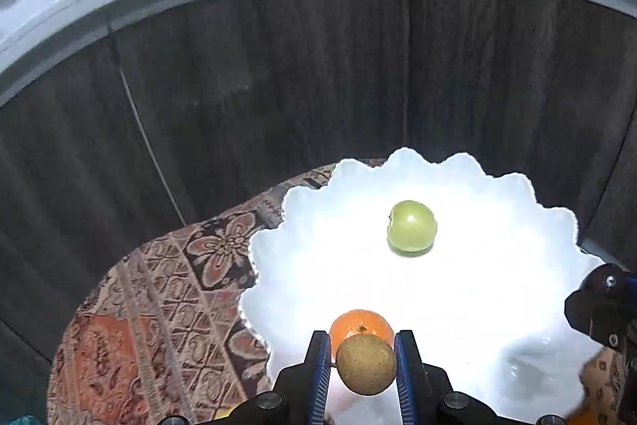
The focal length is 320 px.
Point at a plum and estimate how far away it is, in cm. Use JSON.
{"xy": [605, 281], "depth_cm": 11.7}
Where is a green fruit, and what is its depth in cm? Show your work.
Pixel: (411, 227)
Opposite edges: (388, 225), (436, 232)
Size in the image = sqrt((436 - 388)^2 + (232 - 225)^2) = 49 px
Actual size ≈ 4.5 cm
Distance from the camera = focal length * actual size / size in the image = 320 * 4.5 / 49 = 29.4 cm
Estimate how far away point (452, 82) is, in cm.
44.7
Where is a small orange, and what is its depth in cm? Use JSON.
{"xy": [361, 322], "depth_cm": 21.9}
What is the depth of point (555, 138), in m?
0.351
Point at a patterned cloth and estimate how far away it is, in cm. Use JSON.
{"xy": [156, 322], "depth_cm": 27.3}
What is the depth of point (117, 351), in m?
0.247
